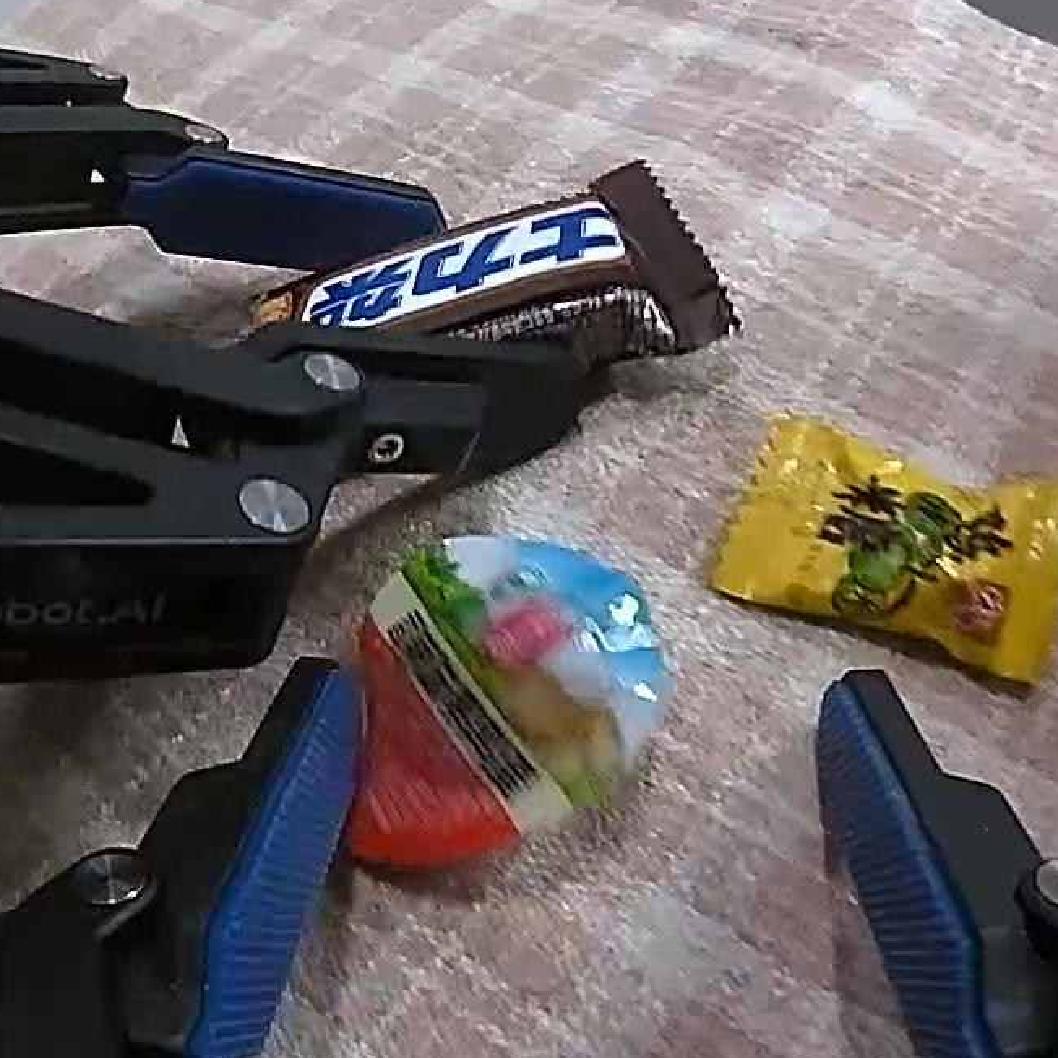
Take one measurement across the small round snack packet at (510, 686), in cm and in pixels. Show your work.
Actual span ≈ 3.7 cm
Endpoints: (502, 845), (519, 539)
Span in pixels = √((519 − 502)² + (845 − 539)²) = 306 px
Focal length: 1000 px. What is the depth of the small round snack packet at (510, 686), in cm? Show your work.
Distance = focal length × actual span ÷ span in pixels = 1000 × 3.7 ÷ 306 = 12.1 cm
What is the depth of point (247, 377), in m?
0.10
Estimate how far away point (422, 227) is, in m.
0.17
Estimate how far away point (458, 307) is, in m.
0.14
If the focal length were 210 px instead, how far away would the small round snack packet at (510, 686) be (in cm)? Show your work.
Distance = focal length × actual span ÷ span in pixels = 210 × 3.7 ÷ 306 = 2.5 cm
